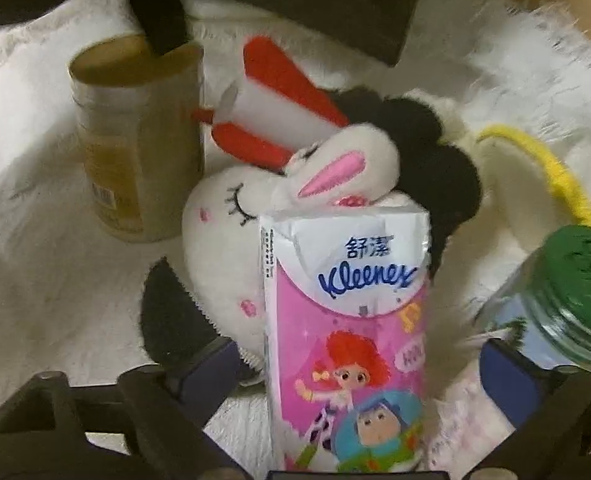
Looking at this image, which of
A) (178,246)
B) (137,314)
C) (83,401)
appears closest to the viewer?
(83,401)

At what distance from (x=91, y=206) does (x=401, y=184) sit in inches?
7.83

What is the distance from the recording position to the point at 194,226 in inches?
7.27

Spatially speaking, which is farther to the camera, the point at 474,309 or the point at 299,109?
the point at 474,309

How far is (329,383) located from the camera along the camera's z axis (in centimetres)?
14.7

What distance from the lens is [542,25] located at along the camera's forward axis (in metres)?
0.28

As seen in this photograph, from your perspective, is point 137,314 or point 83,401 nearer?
point 83,401

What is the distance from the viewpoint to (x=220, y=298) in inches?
6.92

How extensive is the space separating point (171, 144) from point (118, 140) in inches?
1.12

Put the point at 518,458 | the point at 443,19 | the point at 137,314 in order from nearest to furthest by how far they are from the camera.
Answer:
the point at 518,458
the point at 137,314
the point at 443,19

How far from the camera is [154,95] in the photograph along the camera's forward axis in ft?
0.68

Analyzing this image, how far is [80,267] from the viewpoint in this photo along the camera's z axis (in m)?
0.25

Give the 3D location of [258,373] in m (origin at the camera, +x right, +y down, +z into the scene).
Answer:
(-0.017, 0.056, 0.190)

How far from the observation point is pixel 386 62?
0.28 metres

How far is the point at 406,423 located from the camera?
156mm

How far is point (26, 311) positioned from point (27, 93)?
8.27 inches

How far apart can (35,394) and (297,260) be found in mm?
87

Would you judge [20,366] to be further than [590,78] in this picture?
No

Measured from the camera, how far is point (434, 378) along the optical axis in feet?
0.69

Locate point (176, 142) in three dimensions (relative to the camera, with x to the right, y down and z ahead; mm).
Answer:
(-62, -50, 230)

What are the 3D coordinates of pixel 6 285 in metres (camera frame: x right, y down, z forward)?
(-0.173, 0.027, 0.234)

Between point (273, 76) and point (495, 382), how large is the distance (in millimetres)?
157

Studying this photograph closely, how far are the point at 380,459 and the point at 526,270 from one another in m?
0.10
